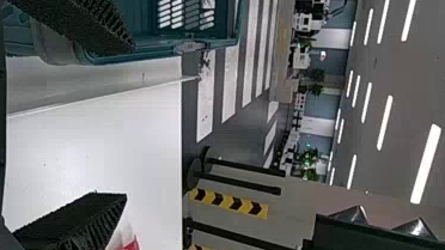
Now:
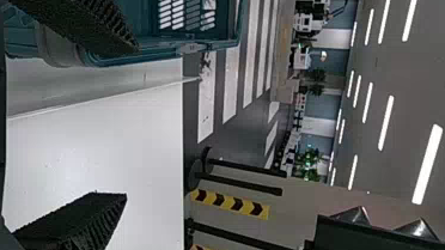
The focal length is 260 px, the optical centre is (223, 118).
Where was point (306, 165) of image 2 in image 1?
[305, 165]
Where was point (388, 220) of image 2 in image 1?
[386, 220]
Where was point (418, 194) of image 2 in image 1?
[416, 194]
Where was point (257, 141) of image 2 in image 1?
[257, 141]
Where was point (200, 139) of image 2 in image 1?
[199, 138]
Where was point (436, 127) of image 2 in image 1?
[434, 127]
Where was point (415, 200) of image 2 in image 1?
[414, 200]
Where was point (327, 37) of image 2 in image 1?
[326, 37]
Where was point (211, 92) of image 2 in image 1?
[210, 92]
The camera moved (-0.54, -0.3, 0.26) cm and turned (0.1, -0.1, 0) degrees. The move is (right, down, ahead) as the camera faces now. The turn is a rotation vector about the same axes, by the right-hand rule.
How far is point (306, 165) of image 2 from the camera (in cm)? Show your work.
In image 1: (305, 165)
Lens distortion: small
Without the rotation = (305, 165) rotated by (-0.1, 0.1, 0) degrees = (306, 165)
Disparity in x = 306 - 306 = 0 px, too small to triangulate
Estimated depth ≈ 1001.7 cm
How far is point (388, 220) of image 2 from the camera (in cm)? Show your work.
In image 1: (386, 220)
Lens distortion: small
Without the rotation = (386, 220) rotated by (-0.1, 0.1, 0) degrees = (387, 221)
Disparity in x = 387 - 388 = -1 px, too small to triangulate
Estimated depth ≈ 233.2 cm
